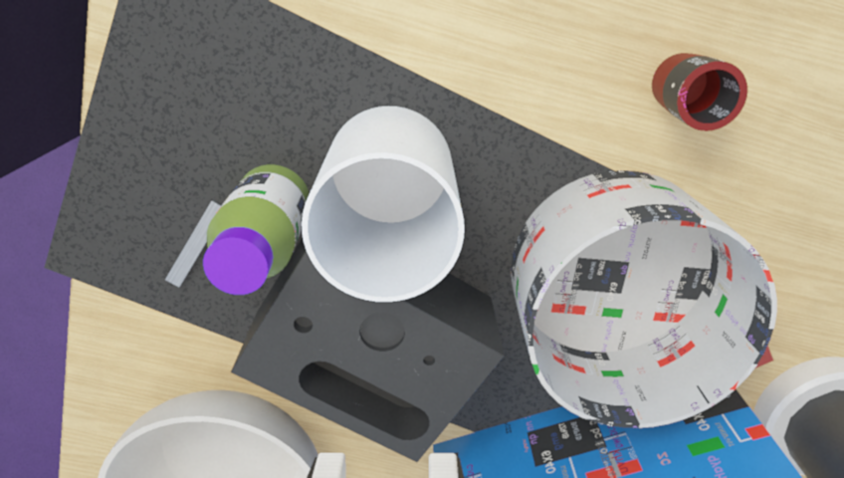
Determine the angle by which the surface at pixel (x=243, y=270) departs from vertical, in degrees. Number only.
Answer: 90
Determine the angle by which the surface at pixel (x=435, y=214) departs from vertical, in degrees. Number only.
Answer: 0
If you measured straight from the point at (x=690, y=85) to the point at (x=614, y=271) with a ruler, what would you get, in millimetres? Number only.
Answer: 128
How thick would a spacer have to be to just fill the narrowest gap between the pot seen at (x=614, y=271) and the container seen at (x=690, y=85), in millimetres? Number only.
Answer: 36
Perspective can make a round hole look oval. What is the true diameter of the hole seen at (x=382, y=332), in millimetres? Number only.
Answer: 25
